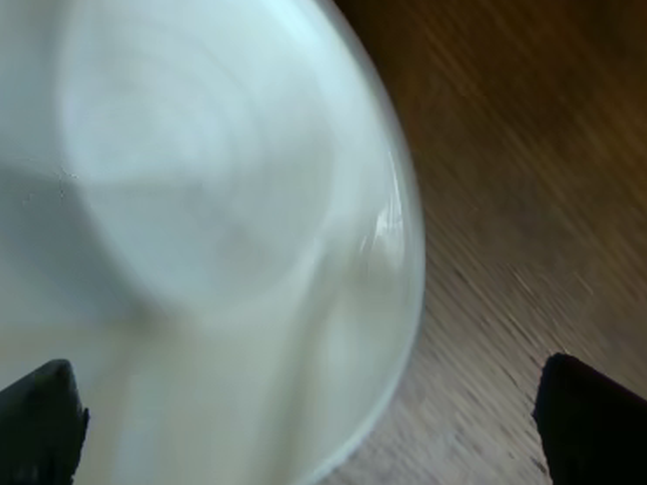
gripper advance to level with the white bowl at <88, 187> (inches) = 1.9
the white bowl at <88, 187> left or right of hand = left
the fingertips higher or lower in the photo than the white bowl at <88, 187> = lower
